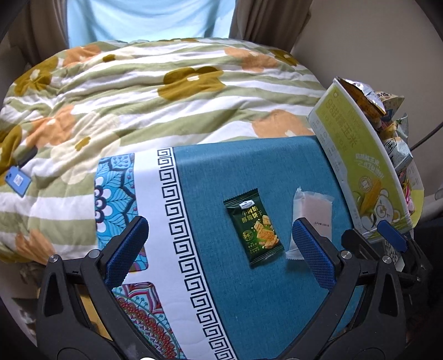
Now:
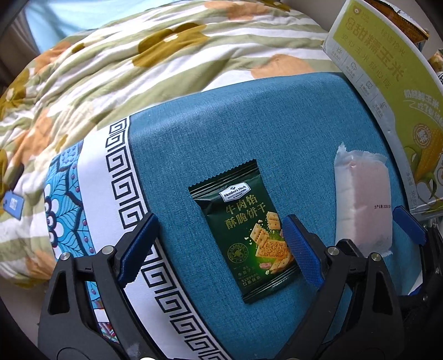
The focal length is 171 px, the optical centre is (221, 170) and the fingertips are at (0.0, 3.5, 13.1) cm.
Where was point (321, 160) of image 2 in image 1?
[286, 195]
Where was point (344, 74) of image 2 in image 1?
[318, 139]
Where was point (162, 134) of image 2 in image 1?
[198, 166]
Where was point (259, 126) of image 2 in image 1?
[252, 171]
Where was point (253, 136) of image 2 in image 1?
[248, 176]
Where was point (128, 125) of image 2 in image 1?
[173, 154]
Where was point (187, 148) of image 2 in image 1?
[212, 176]
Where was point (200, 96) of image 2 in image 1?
[219, 145]
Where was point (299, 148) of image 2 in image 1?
[273, 186]
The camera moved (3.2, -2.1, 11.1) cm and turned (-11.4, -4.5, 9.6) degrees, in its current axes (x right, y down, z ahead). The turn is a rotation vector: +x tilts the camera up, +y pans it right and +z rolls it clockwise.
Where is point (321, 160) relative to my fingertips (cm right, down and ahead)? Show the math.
Same point in image 1: (286, 195)
Lens distortion: too large to triangulate
Depth by eye ≈ 14.2 cm
Right of the camera ≈ 9.5 cm
Down from the camera ≈ -0.9 cm
Offset = (right, down, depth) - fingertips = (9.5, -0.9, 14.2) - (0.0, 3.5, 13.1) = (9.5, -4.4, 1.1) cm
If I closed now, would that point be between the fingertips? no
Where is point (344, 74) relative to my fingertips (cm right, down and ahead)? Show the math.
Same point in image 1: (318, 139)
Lens distortion: too large to triangulate
Depth by eye ≈ 17.7 cm
Right of the camera ≈ 18.7 cm
Down from the camera ≈ -14.4 cm
Offset = (right, down, depth) - fingertips = (18.7, -14.4, 17.7) - (0.0, 3.5, 13.1) = (18.7, -17.9, 4.6) cm
If I closed now, would that point be between the fingertips? no
